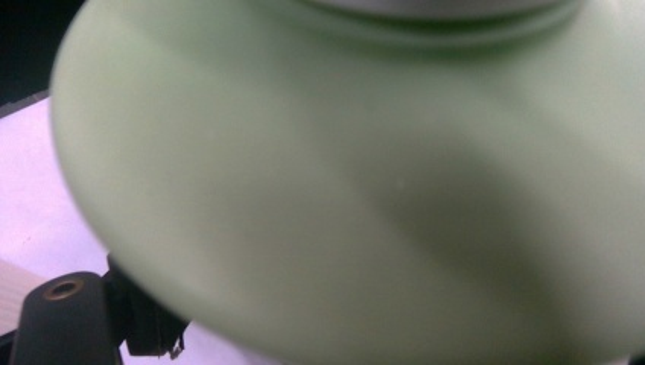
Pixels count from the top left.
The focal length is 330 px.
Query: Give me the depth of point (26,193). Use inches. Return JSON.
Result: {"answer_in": 11.2}
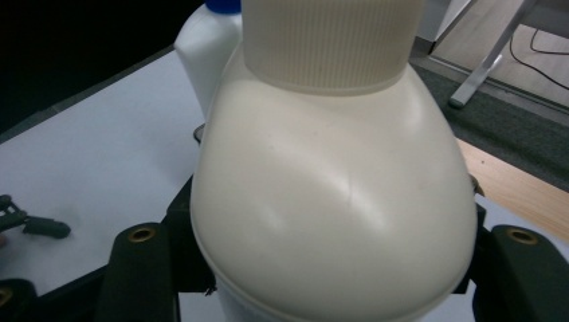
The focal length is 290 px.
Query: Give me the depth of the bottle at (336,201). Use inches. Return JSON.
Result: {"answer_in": 2.3}
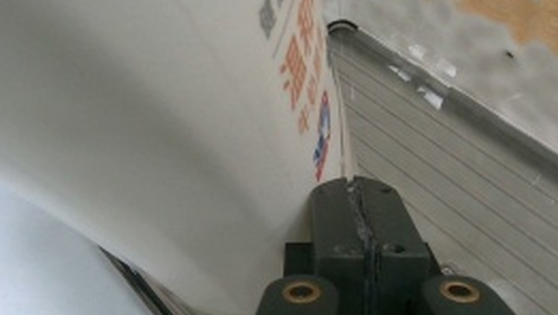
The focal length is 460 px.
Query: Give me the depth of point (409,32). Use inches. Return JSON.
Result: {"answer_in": 8.6}
